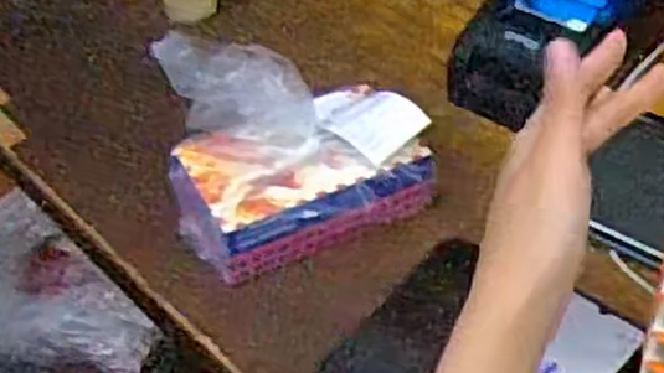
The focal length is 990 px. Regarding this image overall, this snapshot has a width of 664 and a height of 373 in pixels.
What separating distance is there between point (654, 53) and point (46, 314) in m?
0.864

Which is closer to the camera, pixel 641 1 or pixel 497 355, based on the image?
pixel 497 355

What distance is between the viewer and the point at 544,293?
1.310ft

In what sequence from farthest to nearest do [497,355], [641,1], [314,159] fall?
[641,1] > [314,159] > [497,355]

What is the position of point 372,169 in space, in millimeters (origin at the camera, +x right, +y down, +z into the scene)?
(32, -14, 756)

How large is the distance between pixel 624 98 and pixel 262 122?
34.1 cm

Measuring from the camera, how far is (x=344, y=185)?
762mm

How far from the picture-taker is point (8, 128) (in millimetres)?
938

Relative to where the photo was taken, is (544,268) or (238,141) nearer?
(544,268)

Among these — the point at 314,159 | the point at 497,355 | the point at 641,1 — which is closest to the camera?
the point at 497,355

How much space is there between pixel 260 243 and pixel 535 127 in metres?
0.343

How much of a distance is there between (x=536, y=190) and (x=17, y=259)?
1252mm

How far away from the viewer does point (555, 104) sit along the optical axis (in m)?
0.414

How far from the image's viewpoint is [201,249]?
2.595 ft

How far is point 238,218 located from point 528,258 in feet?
1.216

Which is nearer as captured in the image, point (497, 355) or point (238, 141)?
point (497, 355)

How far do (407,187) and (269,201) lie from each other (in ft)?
0.345

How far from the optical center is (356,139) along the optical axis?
76.4 cm

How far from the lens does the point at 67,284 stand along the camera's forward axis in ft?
4.411

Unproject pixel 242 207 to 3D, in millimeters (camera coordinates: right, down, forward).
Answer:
(-66, 15, 741)

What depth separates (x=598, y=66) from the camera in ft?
1.516

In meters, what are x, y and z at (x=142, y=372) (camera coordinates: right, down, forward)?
(-0.260, 0.255, 1.386)

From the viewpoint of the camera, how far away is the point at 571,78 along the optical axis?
416 mm
